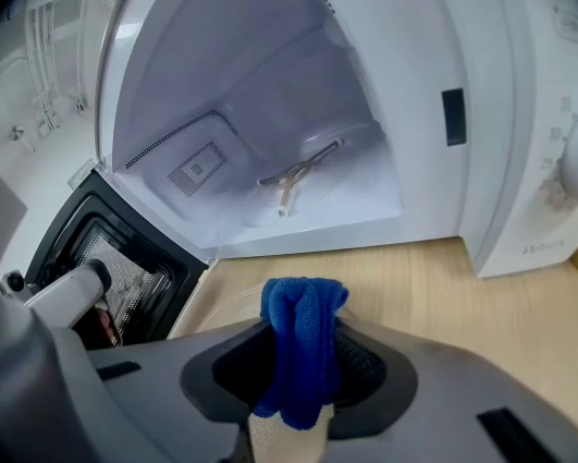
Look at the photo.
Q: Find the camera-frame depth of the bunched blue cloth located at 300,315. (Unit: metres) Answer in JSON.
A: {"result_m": 0.093}
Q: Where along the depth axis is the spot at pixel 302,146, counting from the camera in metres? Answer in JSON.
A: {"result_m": 0.328}
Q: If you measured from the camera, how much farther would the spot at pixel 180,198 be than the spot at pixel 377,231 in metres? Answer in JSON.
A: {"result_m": 0.154}
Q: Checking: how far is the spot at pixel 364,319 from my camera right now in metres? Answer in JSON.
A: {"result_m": 0.104}
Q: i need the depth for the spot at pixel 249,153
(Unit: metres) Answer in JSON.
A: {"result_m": 0.379}
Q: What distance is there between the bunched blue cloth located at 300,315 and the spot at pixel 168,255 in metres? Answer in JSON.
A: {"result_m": 0.239}
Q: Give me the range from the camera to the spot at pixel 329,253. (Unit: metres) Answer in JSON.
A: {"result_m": 0.165}
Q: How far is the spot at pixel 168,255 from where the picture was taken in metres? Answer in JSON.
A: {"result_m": 0.228}
